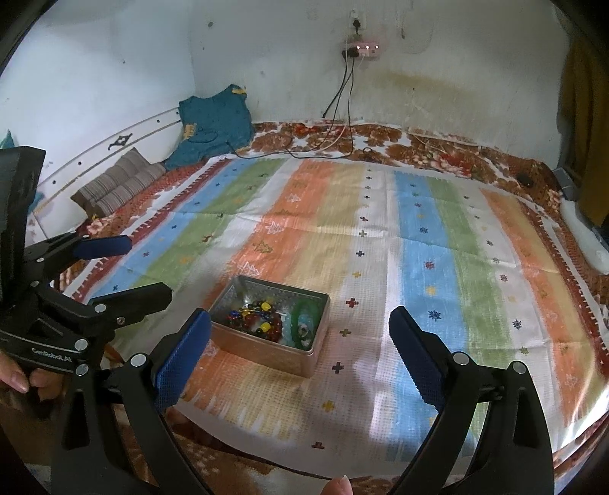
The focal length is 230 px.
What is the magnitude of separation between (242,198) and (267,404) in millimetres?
515

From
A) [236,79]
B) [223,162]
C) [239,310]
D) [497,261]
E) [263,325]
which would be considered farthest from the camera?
[236,79]

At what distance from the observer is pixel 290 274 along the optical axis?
410mm

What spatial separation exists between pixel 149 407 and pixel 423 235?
0.528 m

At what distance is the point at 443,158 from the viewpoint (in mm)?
777

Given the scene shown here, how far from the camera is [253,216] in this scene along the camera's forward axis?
54.2 centimetres

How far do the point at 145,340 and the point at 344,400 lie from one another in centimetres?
29.8

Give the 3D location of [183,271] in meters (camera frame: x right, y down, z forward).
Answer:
(-0.233, 0.044, 0.411)

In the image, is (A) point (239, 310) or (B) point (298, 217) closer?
(A) point (239, 310)

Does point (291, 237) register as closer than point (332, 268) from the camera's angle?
No

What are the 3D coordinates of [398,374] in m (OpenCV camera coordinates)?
(0.121, 0.160, 0.252)

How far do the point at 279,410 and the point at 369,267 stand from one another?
0.279m

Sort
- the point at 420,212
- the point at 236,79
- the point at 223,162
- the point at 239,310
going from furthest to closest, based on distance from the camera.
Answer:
1. the point at 236,79
2. the point at 223,162
3. the point at 420,212
4. the point at 239,310

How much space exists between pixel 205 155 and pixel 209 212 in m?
0.482

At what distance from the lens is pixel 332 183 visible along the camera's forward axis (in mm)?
657

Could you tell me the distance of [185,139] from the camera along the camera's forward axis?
0.921 metres

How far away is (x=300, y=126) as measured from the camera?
1.043 metres

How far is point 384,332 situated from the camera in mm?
298

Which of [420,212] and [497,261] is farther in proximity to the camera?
[420,212]

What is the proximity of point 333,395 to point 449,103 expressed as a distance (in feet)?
3.832

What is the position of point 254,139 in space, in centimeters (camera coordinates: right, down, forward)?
(-22.9, -51.0, 99.6)

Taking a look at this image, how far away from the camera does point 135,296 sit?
0.101m

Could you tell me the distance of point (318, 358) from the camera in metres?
0.285
